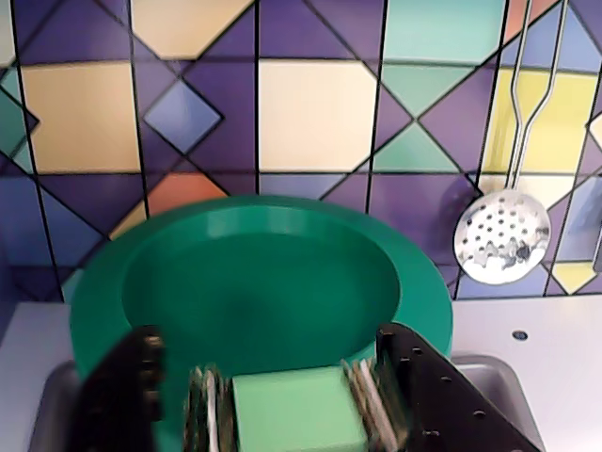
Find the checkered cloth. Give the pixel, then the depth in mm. Not visible.
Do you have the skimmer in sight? Yes.
